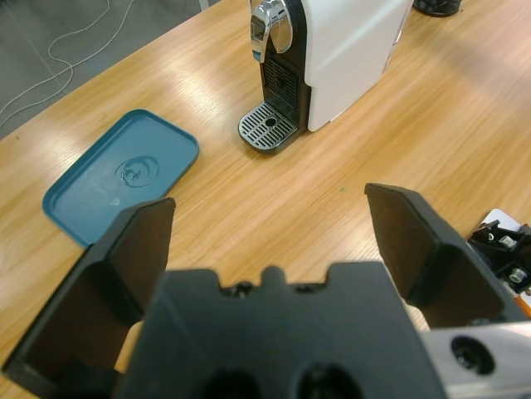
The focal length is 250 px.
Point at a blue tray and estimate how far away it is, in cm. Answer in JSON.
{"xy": [135, 162], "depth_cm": 41.7}
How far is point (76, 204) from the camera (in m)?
0.395
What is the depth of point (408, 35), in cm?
49.2
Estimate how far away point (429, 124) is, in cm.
41.3
